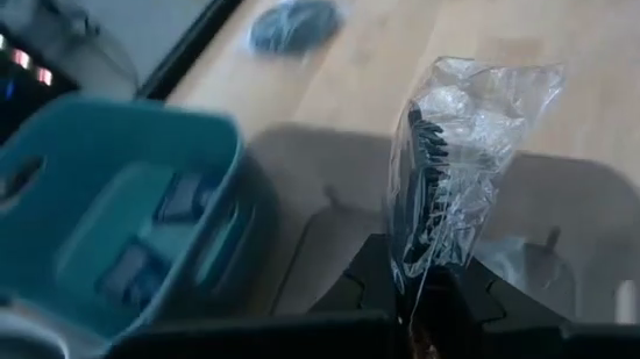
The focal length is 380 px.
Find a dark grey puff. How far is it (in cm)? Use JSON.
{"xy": [293, 28], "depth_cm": 35.7}
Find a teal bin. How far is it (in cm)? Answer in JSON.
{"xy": [137, 207], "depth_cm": 31.9}
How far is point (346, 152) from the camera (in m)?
0.21
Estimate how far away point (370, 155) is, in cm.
20.7
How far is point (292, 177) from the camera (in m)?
0.24
